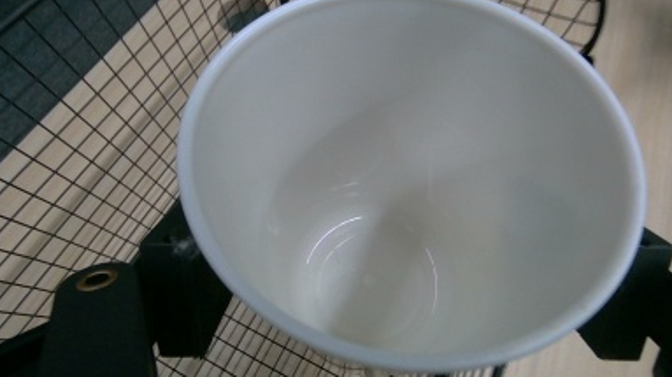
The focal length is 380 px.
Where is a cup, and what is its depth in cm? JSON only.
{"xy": [411, 174], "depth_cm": 10.6}
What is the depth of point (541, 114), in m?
0.067
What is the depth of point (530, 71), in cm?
6.5
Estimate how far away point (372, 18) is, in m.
0.068
